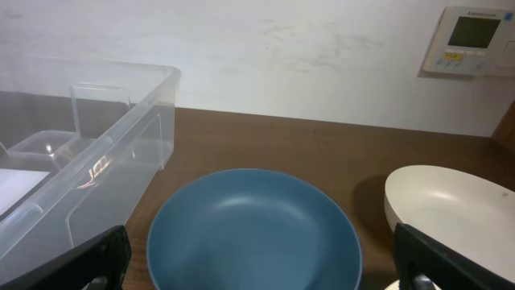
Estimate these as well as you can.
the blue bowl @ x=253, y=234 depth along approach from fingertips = 0.168 metres
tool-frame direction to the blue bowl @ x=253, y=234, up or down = down
